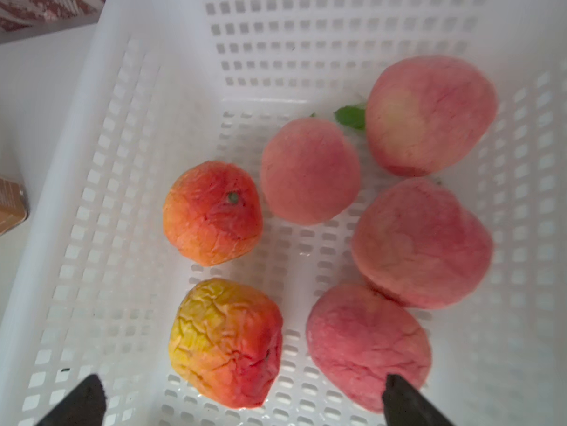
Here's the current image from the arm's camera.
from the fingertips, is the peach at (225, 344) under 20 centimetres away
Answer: Yes
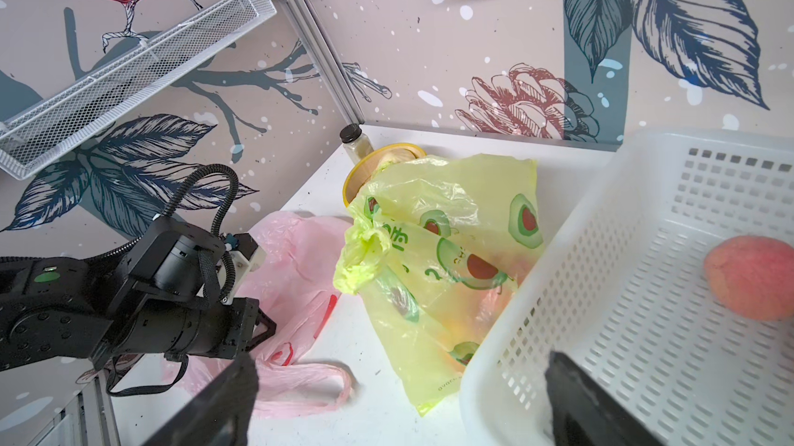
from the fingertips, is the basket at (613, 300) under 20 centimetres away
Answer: No
